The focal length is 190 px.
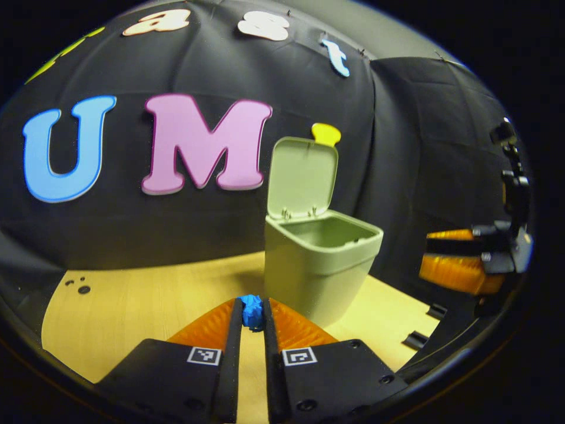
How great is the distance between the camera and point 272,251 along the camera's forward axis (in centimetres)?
38.8

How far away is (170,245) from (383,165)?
1.036 m

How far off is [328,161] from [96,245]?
2.349 feet

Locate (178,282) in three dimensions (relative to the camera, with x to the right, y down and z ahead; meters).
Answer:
(-0.326, 0.260, 0.494)

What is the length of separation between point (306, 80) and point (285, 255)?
66.3cm

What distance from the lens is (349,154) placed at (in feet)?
2.599

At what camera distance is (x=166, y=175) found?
402 mm

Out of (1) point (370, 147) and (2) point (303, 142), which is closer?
(2) point (303, 142)

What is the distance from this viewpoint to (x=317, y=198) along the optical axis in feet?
1.532

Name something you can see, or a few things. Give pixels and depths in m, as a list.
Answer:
- open-lidded bin [319, 265]: 0.265 m

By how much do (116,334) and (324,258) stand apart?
515mm

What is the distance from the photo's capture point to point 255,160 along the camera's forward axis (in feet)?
1.749

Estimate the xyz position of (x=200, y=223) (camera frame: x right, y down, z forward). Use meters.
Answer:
(-0.246, 0.039, 0.527)

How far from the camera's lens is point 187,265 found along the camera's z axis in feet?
1.958

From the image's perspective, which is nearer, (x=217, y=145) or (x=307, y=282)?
(x=307, y=282)

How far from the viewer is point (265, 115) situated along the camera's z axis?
49.5cm

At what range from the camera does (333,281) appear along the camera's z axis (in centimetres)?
28.4
